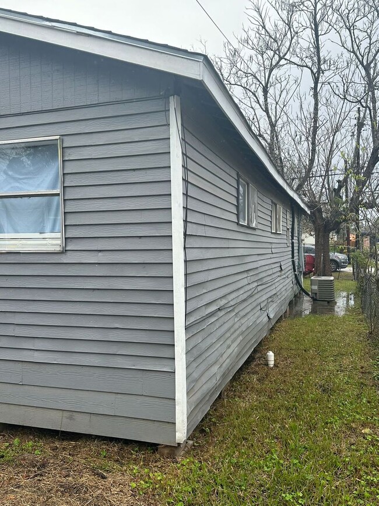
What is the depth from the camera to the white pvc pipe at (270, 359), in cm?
570.7
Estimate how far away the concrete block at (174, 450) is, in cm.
324.4
